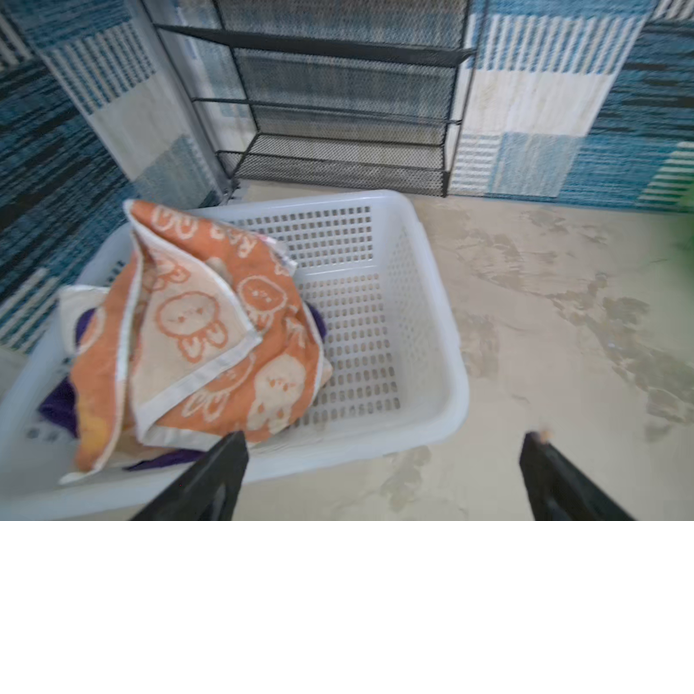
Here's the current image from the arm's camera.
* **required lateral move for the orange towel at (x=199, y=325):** Left.
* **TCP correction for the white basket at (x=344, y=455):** 1.0 inches to the left; 4.6 inches down.
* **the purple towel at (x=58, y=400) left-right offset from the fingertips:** 10.1 inches to the left.
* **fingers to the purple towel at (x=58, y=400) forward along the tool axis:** 3.9 inches.
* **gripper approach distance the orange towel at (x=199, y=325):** 5.5 inches.
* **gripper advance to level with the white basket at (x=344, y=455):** 2.3 inches.
